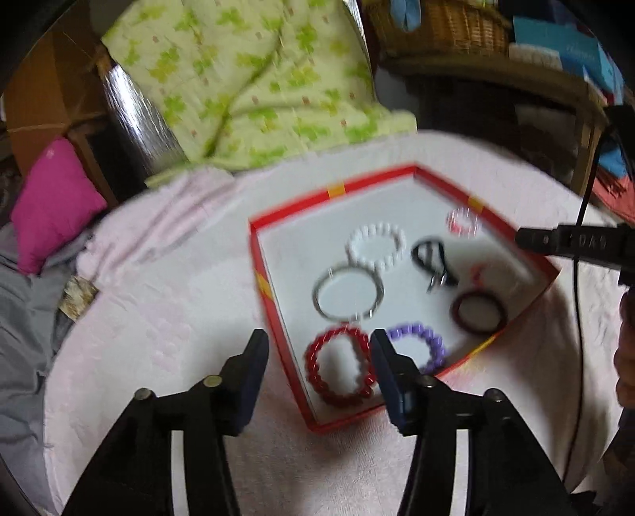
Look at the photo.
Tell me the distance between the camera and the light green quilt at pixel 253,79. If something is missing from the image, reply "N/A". 23.8 in
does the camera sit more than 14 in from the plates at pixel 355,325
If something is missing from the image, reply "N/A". N/A
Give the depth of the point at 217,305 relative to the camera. 10.2 in
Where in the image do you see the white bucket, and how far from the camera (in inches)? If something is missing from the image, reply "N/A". N/A
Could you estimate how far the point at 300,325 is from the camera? 8.3 in
